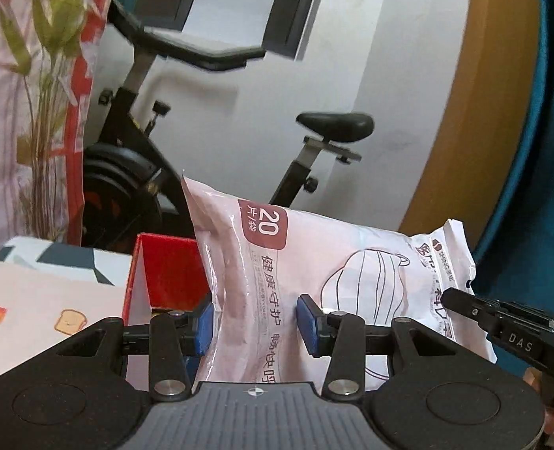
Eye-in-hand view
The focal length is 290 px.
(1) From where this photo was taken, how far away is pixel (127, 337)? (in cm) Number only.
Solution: 8.5
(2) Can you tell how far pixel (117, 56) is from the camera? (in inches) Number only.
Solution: 33.3
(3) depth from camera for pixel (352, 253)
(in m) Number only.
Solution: 0.187
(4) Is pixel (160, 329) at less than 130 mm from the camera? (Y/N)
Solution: Y
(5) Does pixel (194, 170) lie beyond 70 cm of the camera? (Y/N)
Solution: Y
